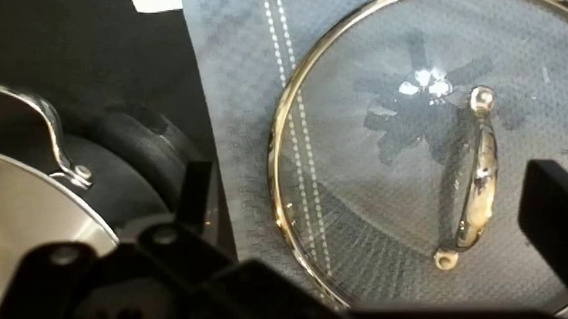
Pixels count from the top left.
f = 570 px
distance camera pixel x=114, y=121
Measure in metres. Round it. I'd say 0.40 m.
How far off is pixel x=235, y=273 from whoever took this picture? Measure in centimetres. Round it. Depth: 10 cm.
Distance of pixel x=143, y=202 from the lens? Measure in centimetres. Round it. Pixel x=143, y=202 sits about 37 cm away.
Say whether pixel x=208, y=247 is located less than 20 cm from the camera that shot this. Yes
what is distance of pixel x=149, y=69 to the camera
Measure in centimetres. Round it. About 39 cm.
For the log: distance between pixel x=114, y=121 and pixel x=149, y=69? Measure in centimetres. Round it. Looks like 5 cm.
